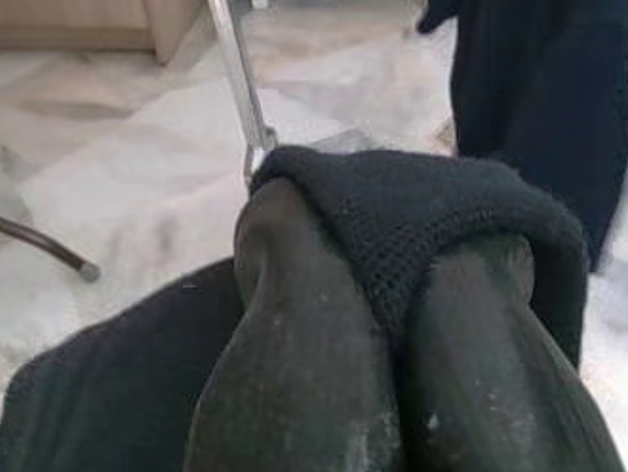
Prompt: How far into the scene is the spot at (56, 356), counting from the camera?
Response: 5.2 inches

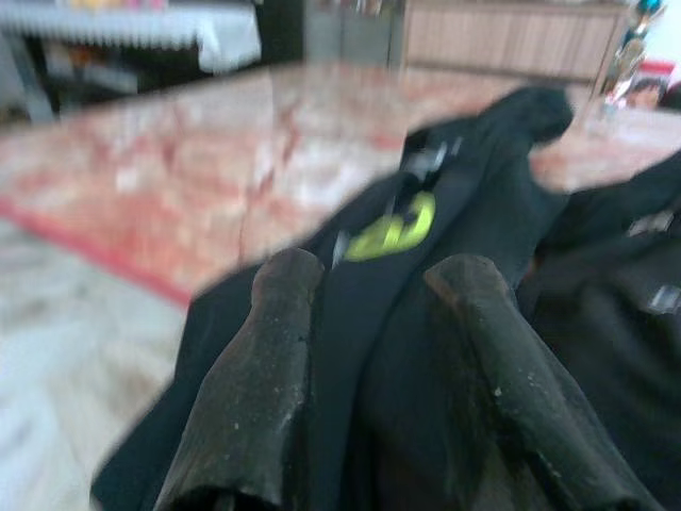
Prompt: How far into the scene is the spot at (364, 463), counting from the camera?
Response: 5.1 inches

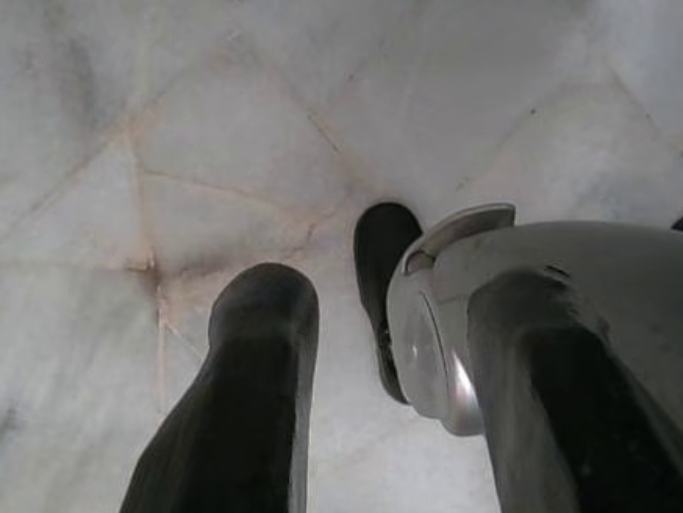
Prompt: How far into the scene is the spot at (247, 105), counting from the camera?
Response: 23.2 inches

